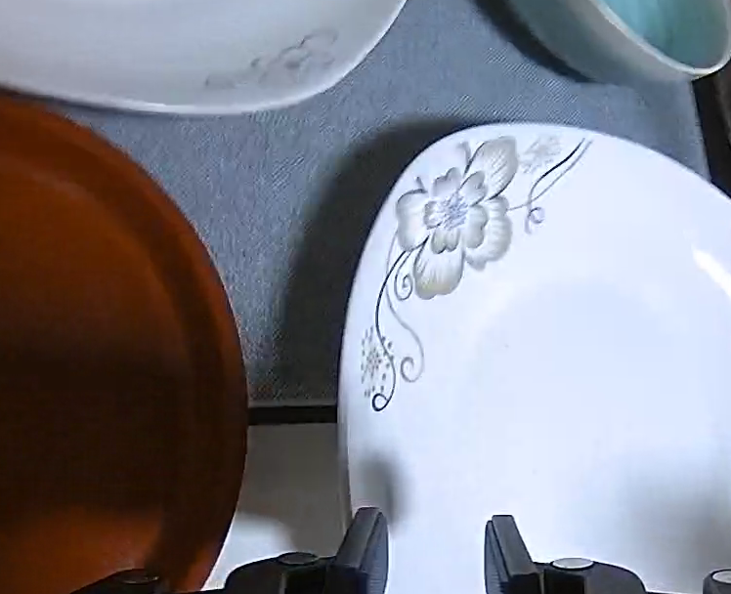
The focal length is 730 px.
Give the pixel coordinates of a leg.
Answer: Not visible
Give the pixel coordinates of a flowered plate.
Answer: (592,369)
Distance from camera to the spot at pixel (315,309): does it exceed 30 centimetres? Reply YES or NO.
Answer: NO
Between the spot at pixel (313,419) and the spot at pixel (670,352), how much farther out is the latter? In cm, please. No need to be exact. Don't use digits.
Answer: Seven centimetres
